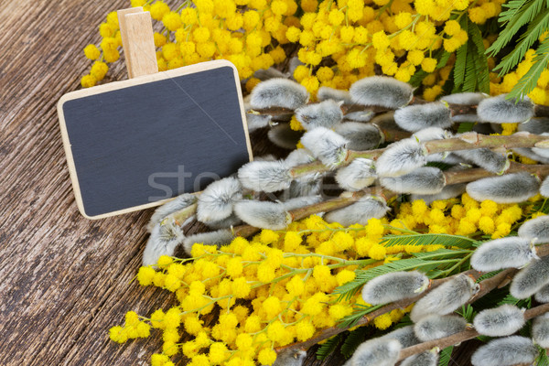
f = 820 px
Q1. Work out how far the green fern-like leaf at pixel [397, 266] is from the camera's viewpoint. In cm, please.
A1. The depth is 34cm.

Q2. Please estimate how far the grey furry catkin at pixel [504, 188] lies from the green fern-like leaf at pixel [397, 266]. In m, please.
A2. Looks like 0.06m.

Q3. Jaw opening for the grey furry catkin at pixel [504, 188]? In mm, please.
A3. 12mm, roughly.

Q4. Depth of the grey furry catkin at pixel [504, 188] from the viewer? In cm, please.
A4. Maybe 36cm.

